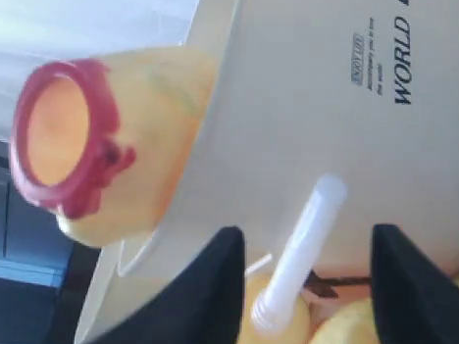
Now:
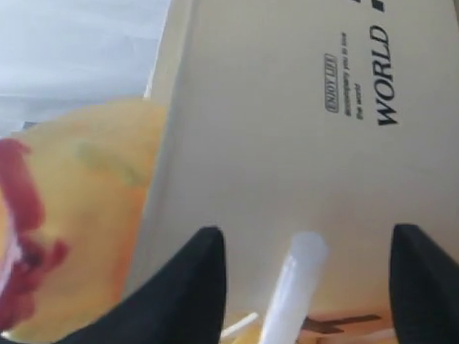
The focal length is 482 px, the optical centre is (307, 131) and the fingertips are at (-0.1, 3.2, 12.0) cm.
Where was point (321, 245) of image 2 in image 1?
[342, 186]
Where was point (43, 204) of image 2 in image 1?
[120, 115]
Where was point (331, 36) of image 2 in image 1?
[361, 19]
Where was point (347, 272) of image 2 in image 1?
[355, 227]
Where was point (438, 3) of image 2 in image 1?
[457, 7]
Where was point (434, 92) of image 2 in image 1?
[446, 84]
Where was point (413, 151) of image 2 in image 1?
[422, 130]
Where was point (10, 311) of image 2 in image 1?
[83, 201]
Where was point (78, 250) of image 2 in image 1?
[142, 161]
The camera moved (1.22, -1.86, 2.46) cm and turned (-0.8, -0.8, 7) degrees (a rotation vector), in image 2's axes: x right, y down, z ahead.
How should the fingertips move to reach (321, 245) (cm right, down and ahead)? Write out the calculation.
In image 1: (342, 186)
Lens distortion: small
Corrected for the turn = (342, 186) rotated by (0.8, 0.8, -7) degrees = (355, 174)
Parallax in y = 174 - 245 = -71 px
Pixels from centre = 174 - 131 = 43 px
Depth = (focal length * move down - pixels from centre * move ahead) / parallax = (482 * (-1.86) - 43 * 2.46) / (-71) = (-896.52 - 105.78) / (-71) = -1002.3 / (-71) = 14.1 cm
Right of the camera = (x - centre x) * depth / focal length = (321 - 307) * 14.1 / 482 = 0.4 cm
Down from the camera = (y - centre y) * depth / focal length = (245 - 131) * 14.1 / 482 = 3.3 cm
Offset = (right, down, depth) - fingertips = (0.4, 3.3, 14.1) - (-0.1, 3.2, 12.0) = (0.5, 0.1, 2.1) cm
Between the fingers? no
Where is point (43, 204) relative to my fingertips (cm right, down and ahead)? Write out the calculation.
In image 1: (120, 115)
Lens distortion: small
Corrected for the turn = (120, 115) rotated by (0.8, 0.8, -7) degrees = (127, 131)
Parallax in x = 127 - 43 = 84 px
Pixels from centre = 127 - 307 = -180 px
Depth = (focal length * move right - pixels from centre * move ahead) / parallax = (482 * 1.22 - (-180) * 2.46) / 84 = (588.04 - (-442.8)) / 84 = 1030.84 / 84 = 12.3 cm
Right of the camera ~ -6.6 cm
Down from the camera ~ 1.8 cm
Offset = (right, down, depth) - fingertips = (-6.6, 1.8, 12.3) - (-0.1, 3.2, 12.0) = (-6.5, -1.4, 0.3) cm
Between the fingers? no
